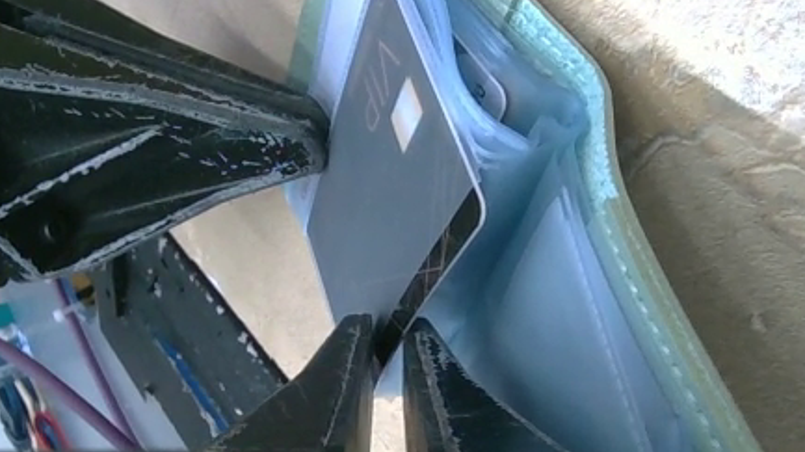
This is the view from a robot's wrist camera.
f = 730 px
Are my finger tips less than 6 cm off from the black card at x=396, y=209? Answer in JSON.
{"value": true}
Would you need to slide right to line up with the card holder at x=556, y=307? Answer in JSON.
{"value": true}
